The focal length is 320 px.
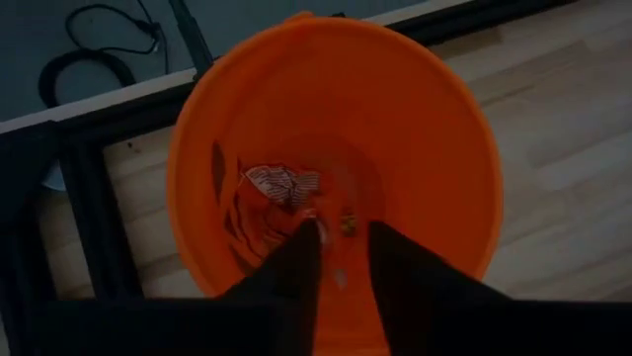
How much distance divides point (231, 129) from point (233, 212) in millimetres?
58

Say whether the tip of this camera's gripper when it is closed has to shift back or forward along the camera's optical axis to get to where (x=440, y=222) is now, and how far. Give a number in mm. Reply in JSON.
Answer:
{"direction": "forward", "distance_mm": 64}

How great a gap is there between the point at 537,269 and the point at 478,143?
173 mm

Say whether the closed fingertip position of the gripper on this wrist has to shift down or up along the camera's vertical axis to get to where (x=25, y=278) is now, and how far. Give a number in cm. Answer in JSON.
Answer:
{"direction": "down", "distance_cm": 4.4}

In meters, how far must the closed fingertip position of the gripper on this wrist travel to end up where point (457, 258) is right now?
0.072

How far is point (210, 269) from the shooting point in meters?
0.134

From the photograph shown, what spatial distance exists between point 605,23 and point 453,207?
0.960 feet

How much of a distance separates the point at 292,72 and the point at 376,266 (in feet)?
0.388

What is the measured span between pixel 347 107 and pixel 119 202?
180 millimetres

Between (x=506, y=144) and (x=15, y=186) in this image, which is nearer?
(x=15, y=186)

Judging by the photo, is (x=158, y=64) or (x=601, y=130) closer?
(x=601, y=130)

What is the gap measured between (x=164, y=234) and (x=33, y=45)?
4.378ft

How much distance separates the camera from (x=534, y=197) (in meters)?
0.266

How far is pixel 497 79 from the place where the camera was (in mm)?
281

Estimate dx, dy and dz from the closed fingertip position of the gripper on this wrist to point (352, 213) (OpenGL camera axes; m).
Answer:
(0.015, -0.005, -0.128)

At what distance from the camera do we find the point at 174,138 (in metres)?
0.132

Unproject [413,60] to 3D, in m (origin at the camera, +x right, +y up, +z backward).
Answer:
(0.045, 0.057, -0.152)

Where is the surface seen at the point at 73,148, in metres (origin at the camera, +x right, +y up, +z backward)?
(-0.171, 0.022, -0.221)

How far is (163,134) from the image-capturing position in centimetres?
24.6

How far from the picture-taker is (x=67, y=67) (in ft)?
3.602

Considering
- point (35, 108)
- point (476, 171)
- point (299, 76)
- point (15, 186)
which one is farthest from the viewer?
point (35, 108)

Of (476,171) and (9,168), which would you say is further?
(9,168)

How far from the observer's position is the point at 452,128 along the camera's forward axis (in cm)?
16.0

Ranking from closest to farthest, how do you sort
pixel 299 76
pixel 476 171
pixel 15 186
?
pixel 476 171, pixel 299 76, pixel 15 186

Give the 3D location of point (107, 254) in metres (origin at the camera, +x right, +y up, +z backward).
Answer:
(-0.144, -0.050, -0.217)

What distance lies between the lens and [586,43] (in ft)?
0.969

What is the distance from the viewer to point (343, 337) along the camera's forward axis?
135 mm
